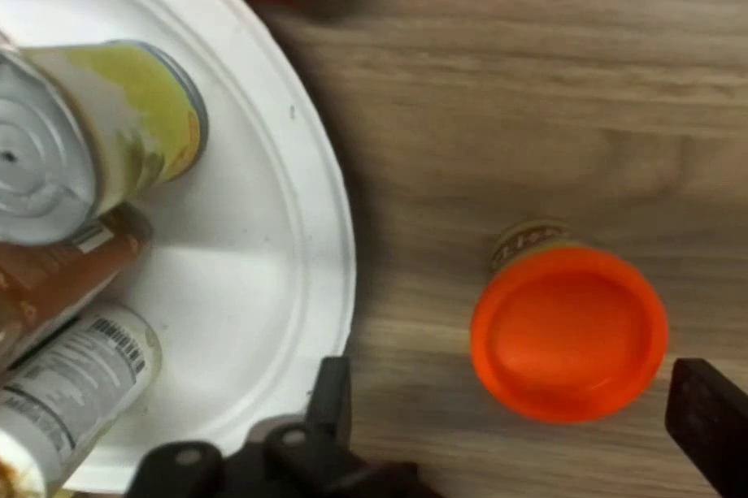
the orange lid at (568,331) aperture needed	0.052 metres
closer to camera (the silver-topped can at (58,127) vs the white plate at (239,289))	the silver-topped can
sensor-to-orange lid at (568,331) distance	0.160 metres
